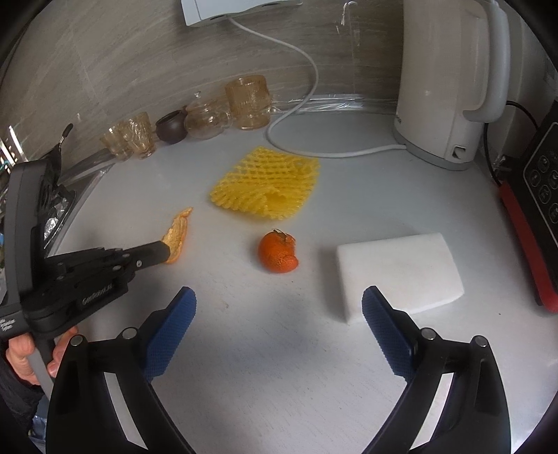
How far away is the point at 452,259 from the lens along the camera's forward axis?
5.25 inches

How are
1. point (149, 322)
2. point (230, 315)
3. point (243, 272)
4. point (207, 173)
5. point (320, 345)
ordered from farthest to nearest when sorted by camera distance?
1. point (207, 173)
2. point (243, 272)
3. point (230, 315)
4. point (320, 345)
5. point (149, 322)

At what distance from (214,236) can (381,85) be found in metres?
0.40

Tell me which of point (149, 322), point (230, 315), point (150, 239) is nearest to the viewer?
point (149, 322)

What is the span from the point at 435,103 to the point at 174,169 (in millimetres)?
397

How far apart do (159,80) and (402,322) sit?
1.729 ft

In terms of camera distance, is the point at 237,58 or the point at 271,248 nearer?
the point at 271,248

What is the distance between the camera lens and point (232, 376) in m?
0.13

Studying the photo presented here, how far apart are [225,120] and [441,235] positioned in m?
0.37

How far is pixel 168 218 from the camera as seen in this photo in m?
0.25

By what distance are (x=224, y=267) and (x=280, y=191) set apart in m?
0.09

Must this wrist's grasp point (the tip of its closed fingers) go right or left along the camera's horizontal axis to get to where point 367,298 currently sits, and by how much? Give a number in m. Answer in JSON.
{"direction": "right", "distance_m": 0.046}

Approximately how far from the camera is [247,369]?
5.21 inches

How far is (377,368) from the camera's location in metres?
0.12

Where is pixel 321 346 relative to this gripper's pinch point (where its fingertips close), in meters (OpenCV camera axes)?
(0.029, 0.047, 0.007)

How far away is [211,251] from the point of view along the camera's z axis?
204 millimetres

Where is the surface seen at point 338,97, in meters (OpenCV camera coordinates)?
(0.115, -0.254, 0.345)

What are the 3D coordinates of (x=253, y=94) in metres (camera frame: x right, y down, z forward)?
(-0.041, -0.225, 0.304)

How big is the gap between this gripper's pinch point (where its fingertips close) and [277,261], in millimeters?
38

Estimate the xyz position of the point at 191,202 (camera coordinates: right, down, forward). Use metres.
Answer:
(-0.111, -0.036, 0.256)

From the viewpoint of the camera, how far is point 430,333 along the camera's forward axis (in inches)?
2.47

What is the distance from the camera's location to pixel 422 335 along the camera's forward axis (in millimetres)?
63

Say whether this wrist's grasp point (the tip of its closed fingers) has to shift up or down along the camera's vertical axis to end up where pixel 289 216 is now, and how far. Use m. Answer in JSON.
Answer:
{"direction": "up", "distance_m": 0.050}

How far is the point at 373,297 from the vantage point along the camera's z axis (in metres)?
0.10

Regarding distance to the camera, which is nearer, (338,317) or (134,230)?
(338,317)

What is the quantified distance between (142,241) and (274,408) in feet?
0.76

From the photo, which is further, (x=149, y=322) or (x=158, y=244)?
(x=158, y=244)
